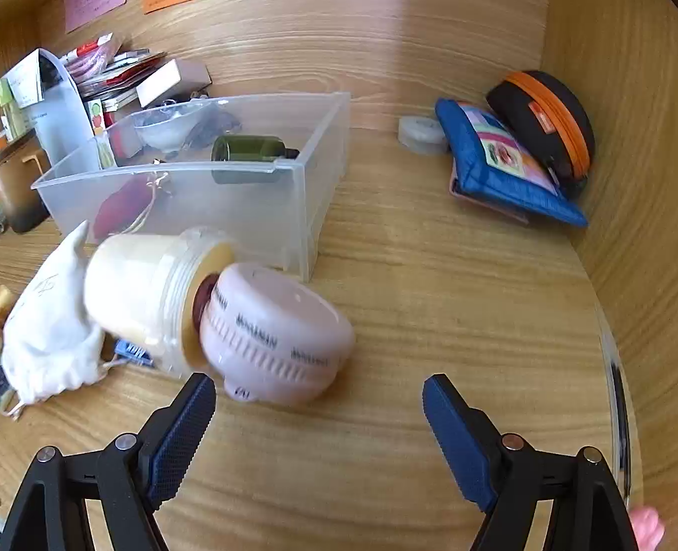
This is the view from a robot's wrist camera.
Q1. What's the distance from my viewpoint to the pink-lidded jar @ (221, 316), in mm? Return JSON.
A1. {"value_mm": 99}

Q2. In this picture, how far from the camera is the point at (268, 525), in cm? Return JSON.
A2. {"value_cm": 9}

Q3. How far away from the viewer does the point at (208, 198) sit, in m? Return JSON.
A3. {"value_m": 0.16}

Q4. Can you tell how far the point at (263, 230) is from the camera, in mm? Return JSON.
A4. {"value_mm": 169}

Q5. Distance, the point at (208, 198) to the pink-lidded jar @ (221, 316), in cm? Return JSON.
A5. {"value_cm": 9}

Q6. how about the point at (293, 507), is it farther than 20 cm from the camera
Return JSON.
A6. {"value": false}

